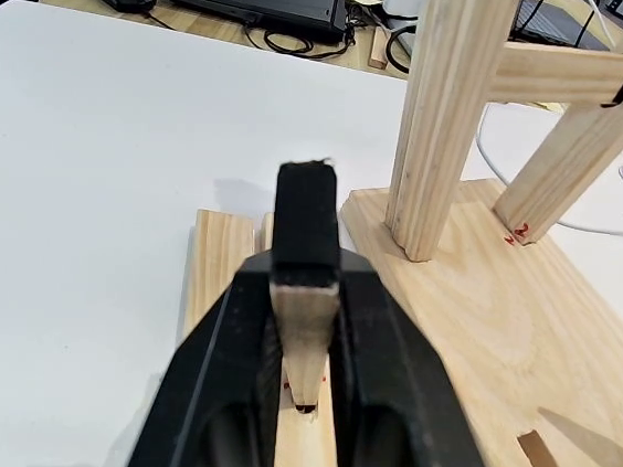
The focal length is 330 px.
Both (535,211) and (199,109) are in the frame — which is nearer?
(535,211)

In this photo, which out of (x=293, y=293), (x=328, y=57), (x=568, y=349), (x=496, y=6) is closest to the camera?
(x=293, y=293)

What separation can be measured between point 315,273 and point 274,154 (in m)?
0.256

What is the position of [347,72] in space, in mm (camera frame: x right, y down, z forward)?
(45, -204, 436)

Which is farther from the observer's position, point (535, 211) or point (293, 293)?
point (535, 211)

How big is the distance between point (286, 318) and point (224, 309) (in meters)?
0.013

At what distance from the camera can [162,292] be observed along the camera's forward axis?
0.203 m

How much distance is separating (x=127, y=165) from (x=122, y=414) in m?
0.185

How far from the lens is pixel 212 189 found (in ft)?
0.868

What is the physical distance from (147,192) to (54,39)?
0.872 ft

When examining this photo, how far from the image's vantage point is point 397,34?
524mm

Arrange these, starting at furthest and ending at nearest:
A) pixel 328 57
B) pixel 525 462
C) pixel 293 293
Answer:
pixel 328 57
pixel 525 462
pixel 293 293

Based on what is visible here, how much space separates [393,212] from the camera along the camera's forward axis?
21.6 cm

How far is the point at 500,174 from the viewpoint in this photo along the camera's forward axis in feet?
1.133

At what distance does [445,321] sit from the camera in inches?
7.59

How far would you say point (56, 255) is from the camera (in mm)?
206

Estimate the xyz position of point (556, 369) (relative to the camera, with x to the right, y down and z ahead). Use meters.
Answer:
(0.135, 0.075, 0.185)

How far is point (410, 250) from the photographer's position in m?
0.213

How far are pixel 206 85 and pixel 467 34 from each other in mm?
294

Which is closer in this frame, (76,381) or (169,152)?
(76,381)

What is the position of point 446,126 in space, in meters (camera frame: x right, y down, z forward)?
(0.061, -0.048, 0.155)

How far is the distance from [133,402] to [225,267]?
0.082 m

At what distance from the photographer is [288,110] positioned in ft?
1.162
